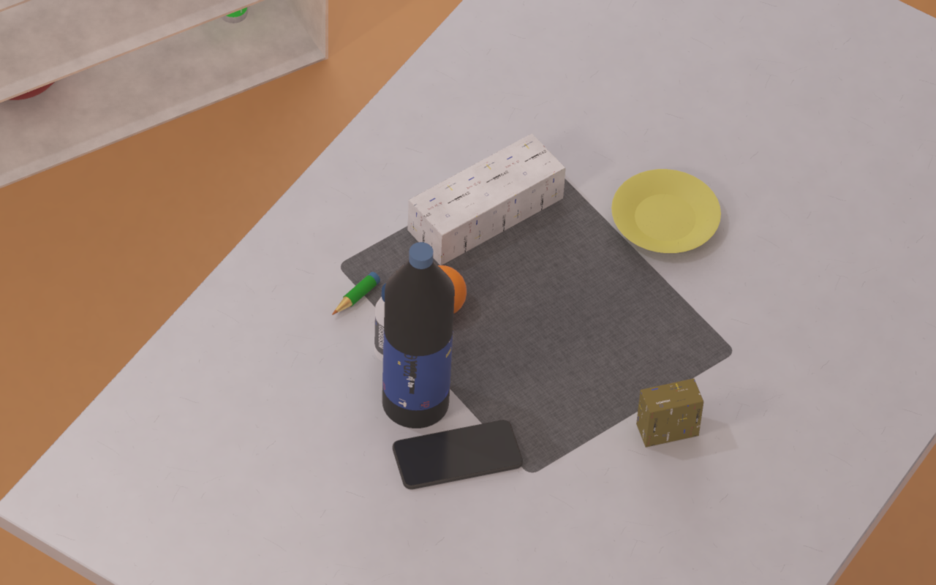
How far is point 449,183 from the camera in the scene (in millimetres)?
4612

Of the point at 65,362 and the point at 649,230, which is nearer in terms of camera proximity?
the point at 649,230

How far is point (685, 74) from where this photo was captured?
484.0cm

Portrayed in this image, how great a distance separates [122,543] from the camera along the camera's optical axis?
4.309 metres

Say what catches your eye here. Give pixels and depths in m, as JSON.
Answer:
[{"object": "marker", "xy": [358, 292], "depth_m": 4.553}, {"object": "box", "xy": [486, 198], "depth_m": 4.598}]

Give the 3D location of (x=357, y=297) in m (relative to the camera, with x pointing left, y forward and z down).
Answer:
(0.147, 4.552, 0.007)

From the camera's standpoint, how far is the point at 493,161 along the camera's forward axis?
4.640 meters

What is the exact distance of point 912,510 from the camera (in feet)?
17.519

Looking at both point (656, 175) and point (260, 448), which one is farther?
point (656, 175)

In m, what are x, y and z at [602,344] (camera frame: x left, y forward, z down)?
(-0.179, 4.534, 0.068)

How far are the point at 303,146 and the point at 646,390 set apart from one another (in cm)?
150.8

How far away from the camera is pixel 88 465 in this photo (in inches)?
172.55

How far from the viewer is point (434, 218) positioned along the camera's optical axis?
4.574 meters

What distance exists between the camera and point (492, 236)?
4639 millimetres

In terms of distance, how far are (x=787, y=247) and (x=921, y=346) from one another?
23.7 cm

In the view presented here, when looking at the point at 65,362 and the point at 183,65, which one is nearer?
the point at 65,362

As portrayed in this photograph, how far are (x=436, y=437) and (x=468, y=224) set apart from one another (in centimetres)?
32.5

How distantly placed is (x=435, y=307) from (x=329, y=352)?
0.299 m
